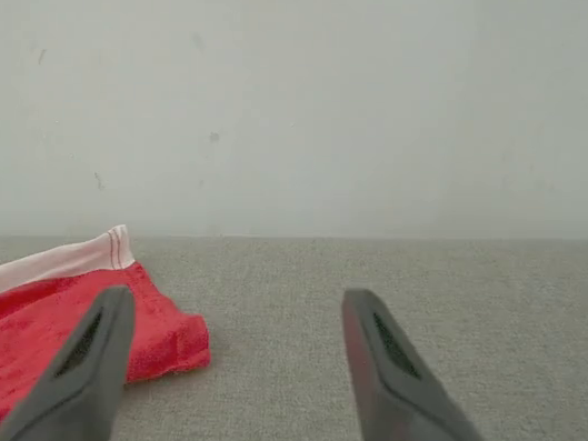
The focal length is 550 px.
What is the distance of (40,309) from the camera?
0.32 meters

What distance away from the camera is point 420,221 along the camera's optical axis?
0.57 meters

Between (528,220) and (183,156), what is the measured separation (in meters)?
0.35

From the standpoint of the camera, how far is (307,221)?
1.891ft

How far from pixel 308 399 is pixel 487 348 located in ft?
0.36

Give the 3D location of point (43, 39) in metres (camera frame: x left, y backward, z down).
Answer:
(0.228, -0.482, -0.165)

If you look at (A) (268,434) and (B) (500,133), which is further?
(B) (500,133)

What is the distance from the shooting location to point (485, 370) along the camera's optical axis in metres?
0.30

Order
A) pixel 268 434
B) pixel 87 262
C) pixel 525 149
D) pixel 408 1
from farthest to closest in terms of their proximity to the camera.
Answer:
1. pixel 525 149
2. pixel 408 1
3. pixel 87 262
4. pixel 268 434

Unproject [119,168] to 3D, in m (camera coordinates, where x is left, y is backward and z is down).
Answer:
(0.179, -0.548, -0.053)

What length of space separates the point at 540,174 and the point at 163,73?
1.199 feet

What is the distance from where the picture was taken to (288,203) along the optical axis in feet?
1.85

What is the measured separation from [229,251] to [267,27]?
201mm

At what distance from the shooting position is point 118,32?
478mm

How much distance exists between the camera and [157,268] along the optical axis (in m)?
0.39

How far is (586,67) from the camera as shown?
1.604ft

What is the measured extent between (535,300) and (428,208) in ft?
0.70

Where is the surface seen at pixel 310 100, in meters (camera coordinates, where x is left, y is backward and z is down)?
(-0.014, -0.509, -0.109)

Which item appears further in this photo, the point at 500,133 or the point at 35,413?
the point at 500,133

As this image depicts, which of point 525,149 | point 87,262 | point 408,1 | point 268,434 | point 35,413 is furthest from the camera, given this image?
point 525,149

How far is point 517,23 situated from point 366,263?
0.24 meters

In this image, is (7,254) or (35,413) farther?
(7,254)

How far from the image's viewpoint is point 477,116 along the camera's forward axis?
0.51 meters
